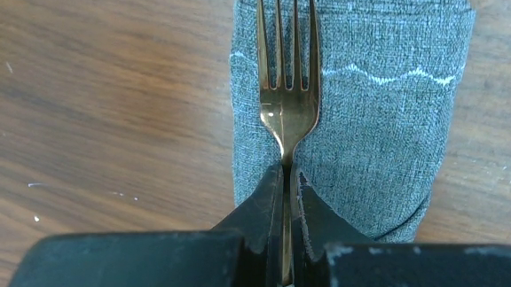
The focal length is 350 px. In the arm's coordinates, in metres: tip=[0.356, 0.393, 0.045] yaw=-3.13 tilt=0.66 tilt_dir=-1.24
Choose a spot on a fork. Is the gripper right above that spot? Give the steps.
Fork: at (288, 109)
Going straight down, the gripper lands at: (301, 154)
Gap right in the picture ≈ 0.002 m
Gap up in the picture ≈ 0.029 m
Picture right, in the arm's axes = (cos(yaw), sin(yaw)) = (cos(-3.13), sin(-3.13)) = (-1.000, -0.012)
Picture up, in the arm's axes = (-sin(yaw), cos(yaw)) = (0.012, -1.000)
Move = gap right * picture right + gap up * picture up = 0.002 * (-1.000, -0.012) + 0.029 * (0.012, -1.000) = (-0.002, -0.029) m
New position = tip + move = (0.356, 0.393) + (-0.002, -0.029) = (0.354, 0.364) m
Length of the move = sqrt((-0.002)^2 + (-0.029)^2) = 0.029 m
Lined up (within 0.02 m)? 0.029 >= 0.02, so no
